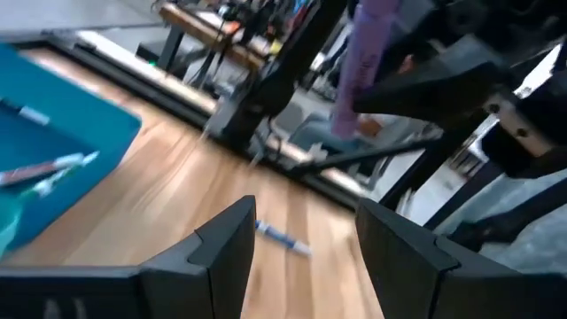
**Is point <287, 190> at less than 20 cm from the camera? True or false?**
False

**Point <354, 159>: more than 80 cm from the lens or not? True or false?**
False

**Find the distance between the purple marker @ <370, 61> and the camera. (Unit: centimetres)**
Roughly 14.2 cm.

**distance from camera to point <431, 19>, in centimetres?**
18.6 cm.

